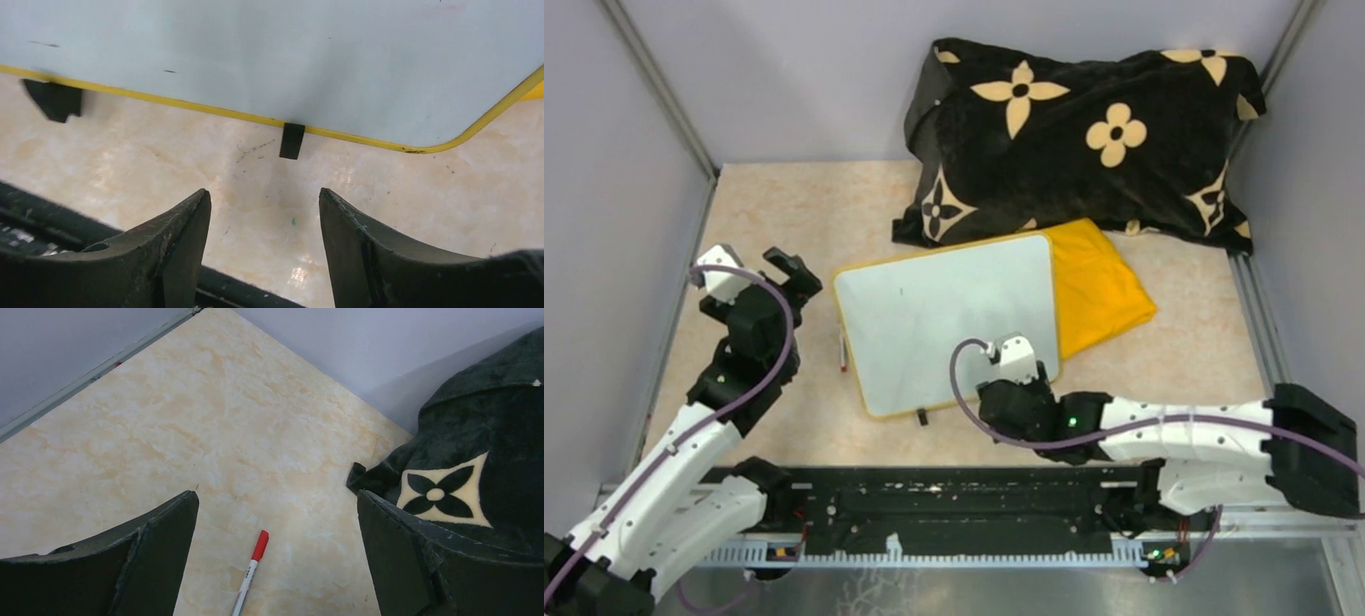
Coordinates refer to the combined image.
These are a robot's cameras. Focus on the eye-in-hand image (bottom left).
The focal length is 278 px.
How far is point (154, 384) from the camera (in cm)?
43.4
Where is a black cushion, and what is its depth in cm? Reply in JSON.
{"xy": [493, 424], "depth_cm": 39.4}
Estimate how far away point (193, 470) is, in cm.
39.2
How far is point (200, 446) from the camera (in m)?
0.41
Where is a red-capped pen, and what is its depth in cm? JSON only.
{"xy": [252, 570], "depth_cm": 34.9}
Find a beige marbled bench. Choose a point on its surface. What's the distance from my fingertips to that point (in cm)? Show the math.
Where the fingertips would meet: at (276, 498), depth ≈ 14.9 cm
Beige marbled bench: at (192, 424), depth ≈ 42.7 cm
Forward = object depth − fingertip depth = 42.7 − 14.9 = 27.8 cm
Right of the fingertips ≈ -12.9 cm
Down from the fingertips ≈ -7.7 cm
Total distance = √(forward² + right² + down²) = √(27.8² + (-12.9)² + (-7.7)²) = 31.6 cm
